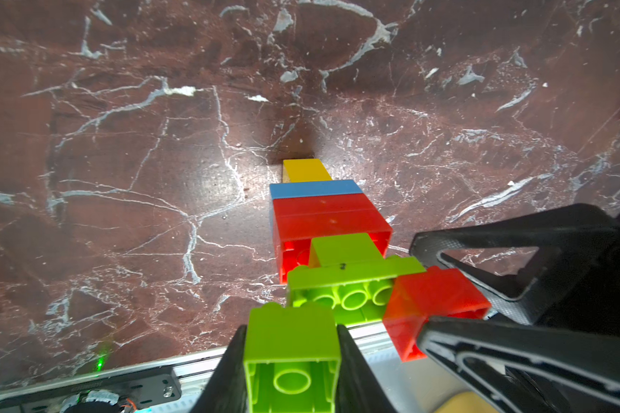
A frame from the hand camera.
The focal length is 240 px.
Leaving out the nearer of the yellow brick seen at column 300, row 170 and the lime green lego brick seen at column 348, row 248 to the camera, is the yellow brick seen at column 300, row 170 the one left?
Yes.

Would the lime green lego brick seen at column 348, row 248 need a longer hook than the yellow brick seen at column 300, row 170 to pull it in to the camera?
No.

